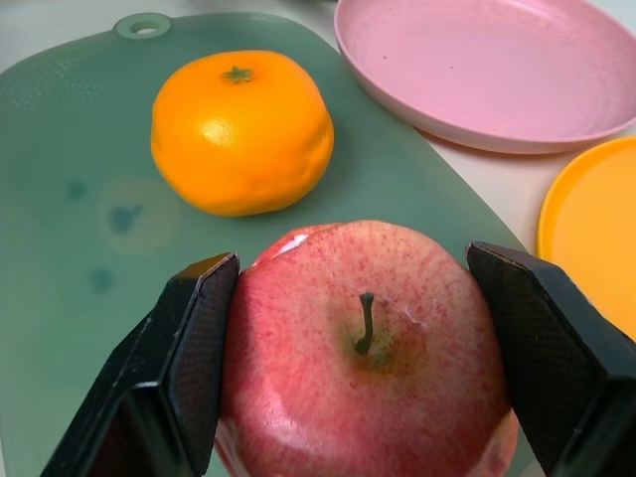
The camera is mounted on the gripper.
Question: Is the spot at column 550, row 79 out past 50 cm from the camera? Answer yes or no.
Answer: No

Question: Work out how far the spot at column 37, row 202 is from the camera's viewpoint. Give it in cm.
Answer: Approximately 18.2 cm

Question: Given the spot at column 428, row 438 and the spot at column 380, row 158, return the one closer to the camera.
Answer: The spot at column 428, row 438

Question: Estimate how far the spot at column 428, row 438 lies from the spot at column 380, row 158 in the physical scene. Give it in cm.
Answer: Approximately 16.6 cm

